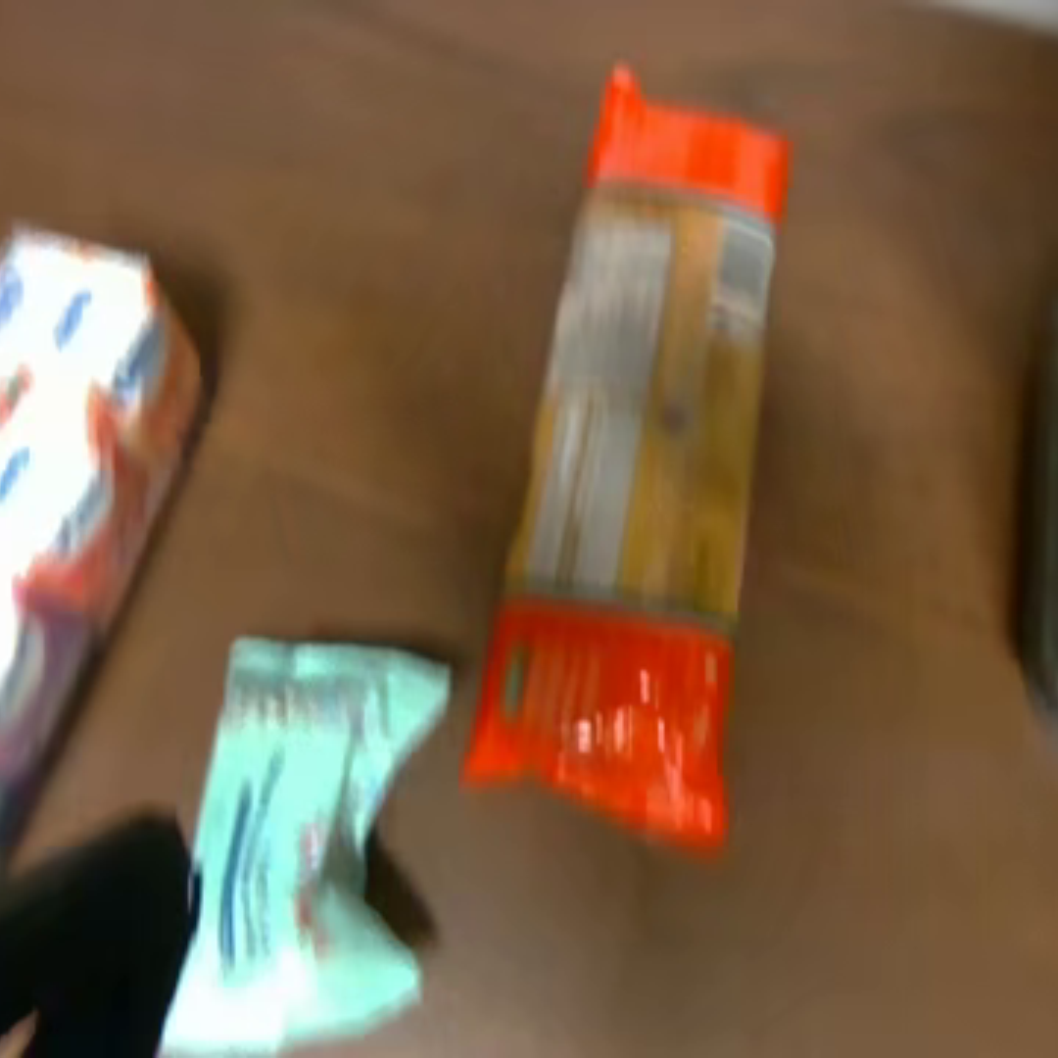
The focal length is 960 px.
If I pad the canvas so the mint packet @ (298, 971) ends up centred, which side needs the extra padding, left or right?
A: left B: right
A
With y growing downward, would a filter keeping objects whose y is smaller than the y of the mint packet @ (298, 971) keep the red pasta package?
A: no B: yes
B
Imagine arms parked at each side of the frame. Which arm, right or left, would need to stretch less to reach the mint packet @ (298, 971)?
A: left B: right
A
